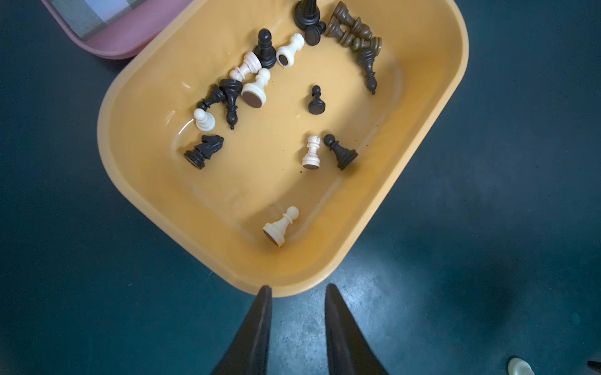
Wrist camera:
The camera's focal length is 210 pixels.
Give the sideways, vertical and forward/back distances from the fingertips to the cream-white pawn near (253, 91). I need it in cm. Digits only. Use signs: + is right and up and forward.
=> [-3.6, +7.3, +12.2]
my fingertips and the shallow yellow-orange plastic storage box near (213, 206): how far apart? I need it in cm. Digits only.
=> 11.1
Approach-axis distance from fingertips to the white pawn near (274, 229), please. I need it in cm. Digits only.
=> 7.1
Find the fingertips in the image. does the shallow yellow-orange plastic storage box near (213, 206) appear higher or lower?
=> higher
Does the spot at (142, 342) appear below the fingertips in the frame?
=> yes
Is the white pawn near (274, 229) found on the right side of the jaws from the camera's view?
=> no
